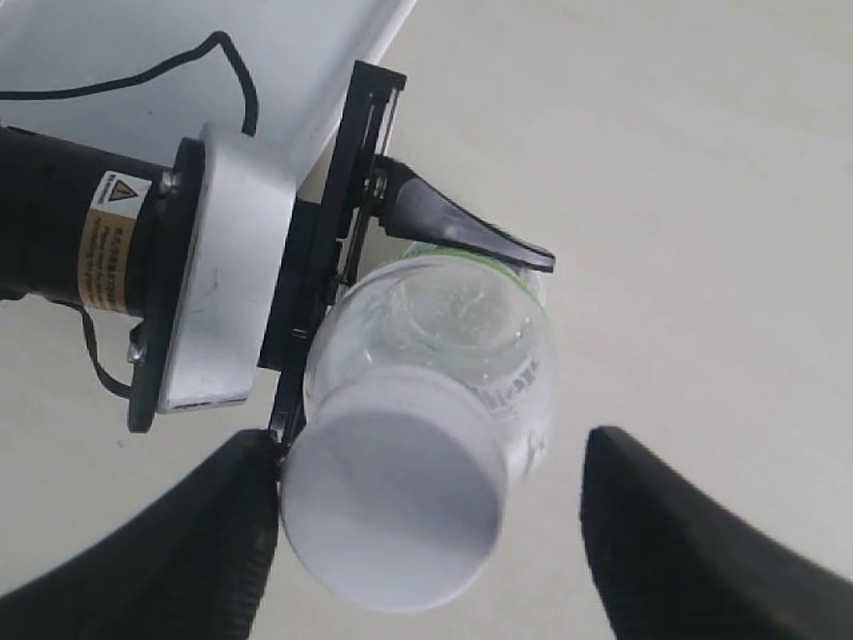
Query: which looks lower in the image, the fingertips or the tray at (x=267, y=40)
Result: the fingertips
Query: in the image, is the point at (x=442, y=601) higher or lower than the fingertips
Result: lower
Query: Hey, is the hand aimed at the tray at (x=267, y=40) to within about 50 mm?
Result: no
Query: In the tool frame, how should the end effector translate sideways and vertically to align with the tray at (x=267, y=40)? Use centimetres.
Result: 8.2 cm to the left, 7.7 cm up
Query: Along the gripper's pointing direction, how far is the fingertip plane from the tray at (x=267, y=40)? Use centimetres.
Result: 27.4 cm
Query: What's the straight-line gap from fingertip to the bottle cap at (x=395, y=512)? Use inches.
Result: 0.5 in
